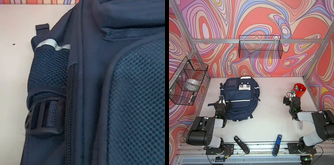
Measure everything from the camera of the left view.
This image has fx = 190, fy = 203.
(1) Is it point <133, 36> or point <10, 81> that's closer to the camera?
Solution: Point <133, 36>
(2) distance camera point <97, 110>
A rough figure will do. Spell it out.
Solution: Twelve centimetres
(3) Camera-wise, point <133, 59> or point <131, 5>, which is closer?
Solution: Point <133, 59>
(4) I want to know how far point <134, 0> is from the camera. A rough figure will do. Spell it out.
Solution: Sixteen centimetres
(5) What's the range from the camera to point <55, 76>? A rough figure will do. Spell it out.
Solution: Nineteen centimetres
